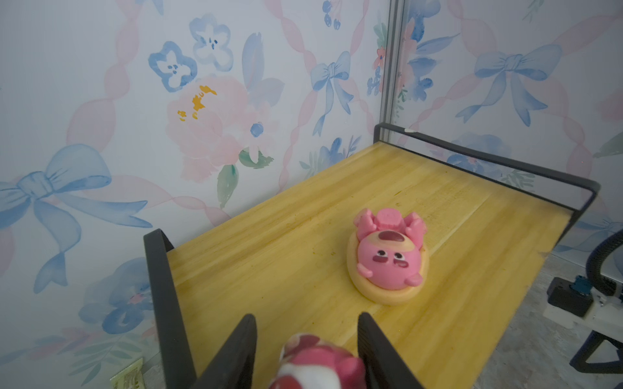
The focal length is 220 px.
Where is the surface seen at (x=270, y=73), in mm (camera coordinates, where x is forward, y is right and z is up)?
(435, -73, 236)

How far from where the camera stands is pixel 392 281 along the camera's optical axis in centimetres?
12.4

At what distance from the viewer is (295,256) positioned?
0.575 feet

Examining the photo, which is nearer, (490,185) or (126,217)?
(490,185)

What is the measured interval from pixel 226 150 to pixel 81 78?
206 mm

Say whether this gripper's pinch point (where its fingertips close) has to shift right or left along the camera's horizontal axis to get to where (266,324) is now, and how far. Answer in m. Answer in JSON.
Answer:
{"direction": "left", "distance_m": 0.025}

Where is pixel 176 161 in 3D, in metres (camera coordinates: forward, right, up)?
(0.375, -0.224, 0.061)

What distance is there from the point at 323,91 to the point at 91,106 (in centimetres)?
43.8

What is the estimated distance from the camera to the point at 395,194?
22.0 centimetres

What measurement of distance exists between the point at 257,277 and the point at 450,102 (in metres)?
0.700

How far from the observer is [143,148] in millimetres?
338

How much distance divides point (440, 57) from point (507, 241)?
1.983ft

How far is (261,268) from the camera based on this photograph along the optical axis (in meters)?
0.170

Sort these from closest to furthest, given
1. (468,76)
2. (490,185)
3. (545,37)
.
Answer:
(490,185), (545,37), (468,76)

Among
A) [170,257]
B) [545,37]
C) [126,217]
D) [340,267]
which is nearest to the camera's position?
[340,267]

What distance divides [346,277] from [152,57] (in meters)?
0.378

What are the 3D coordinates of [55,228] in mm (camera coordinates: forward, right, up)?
(299, -346, -37)

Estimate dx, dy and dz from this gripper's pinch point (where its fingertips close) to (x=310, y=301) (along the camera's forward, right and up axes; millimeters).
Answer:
(52, 3, -14)

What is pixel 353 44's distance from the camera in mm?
555

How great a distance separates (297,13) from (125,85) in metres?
0.331

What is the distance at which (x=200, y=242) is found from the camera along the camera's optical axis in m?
0.199

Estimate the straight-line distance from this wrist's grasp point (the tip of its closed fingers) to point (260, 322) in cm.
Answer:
5.9

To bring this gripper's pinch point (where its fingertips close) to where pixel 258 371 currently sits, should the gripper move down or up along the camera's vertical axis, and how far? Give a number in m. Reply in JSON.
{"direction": "down", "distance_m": 0.039}

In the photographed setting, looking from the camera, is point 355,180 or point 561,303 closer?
point 355,180

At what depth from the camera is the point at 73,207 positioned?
30.5cm

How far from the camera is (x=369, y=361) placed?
76mm

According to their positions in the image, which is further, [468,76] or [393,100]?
[393,100]
